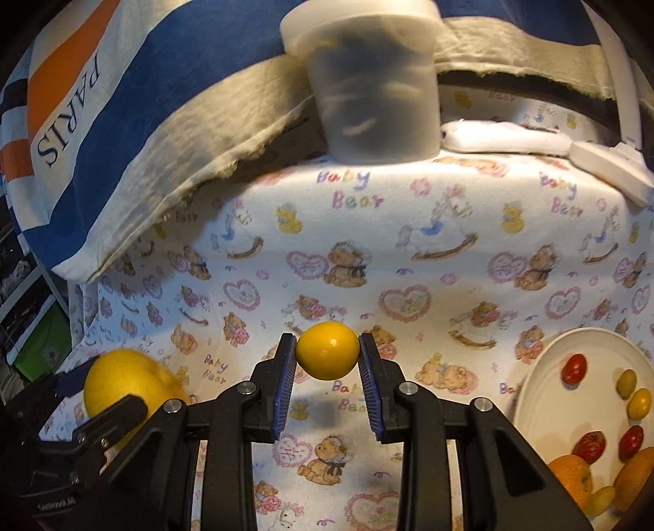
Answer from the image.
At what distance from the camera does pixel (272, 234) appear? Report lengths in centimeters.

15.6

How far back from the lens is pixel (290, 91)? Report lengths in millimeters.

129

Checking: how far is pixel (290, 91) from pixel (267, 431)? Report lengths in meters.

0.178

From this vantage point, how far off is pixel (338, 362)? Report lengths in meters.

0.105

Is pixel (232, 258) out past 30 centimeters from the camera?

no

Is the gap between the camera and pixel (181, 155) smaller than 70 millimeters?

no

